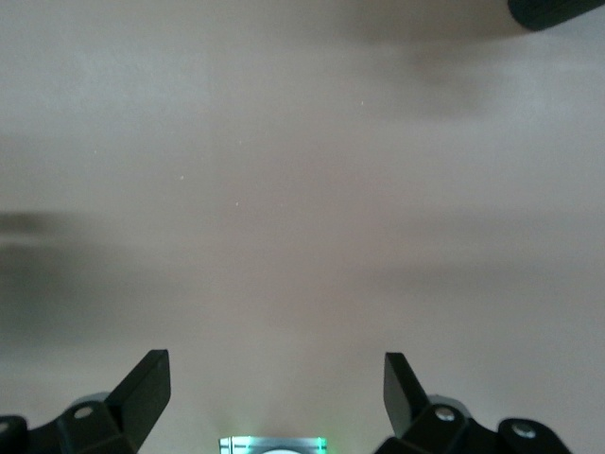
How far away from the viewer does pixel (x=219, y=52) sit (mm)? 502 mm
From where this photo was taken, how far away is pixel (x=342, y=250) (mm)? 573 mm
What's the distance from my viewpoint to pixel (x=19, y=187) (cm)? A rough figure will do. 55 cm
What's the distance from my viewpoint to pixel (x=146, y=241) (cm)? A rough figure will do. 57 cm
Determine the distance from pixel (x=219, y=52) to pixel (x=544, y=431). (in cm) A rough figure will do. 53 cm
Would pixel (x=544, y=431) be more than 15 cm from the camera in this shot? Nope
